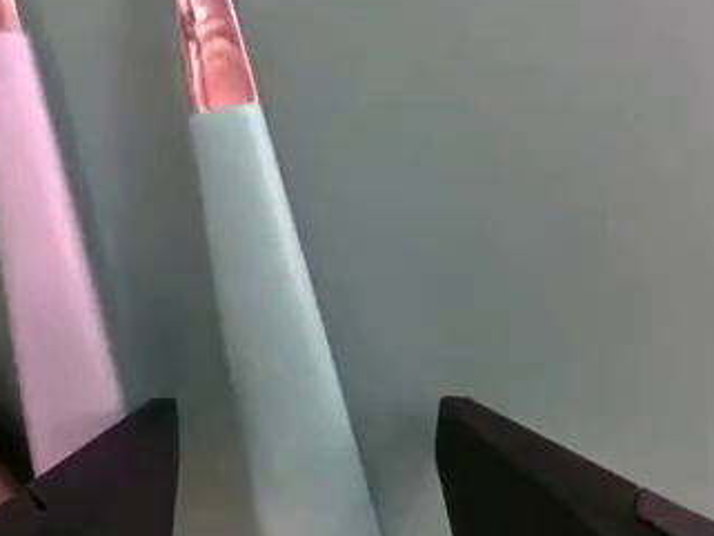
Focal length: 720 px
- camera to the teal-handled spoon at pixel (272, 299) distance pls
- 10.9 centimeters
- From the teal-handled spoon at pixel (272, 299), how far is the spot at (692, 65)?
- 7.0 centimeters
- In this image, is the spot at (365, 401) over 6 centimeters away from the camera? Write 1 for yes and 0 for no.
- 1
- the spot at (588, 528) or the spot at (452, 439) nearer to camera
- The spot at (588, 528)
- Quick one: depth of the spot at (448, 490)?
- 10.4 centimeters
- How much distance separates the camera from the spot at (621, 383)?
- 11.8 centimeters
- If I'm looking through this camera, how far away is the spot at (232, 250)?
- 10.9 centimeters
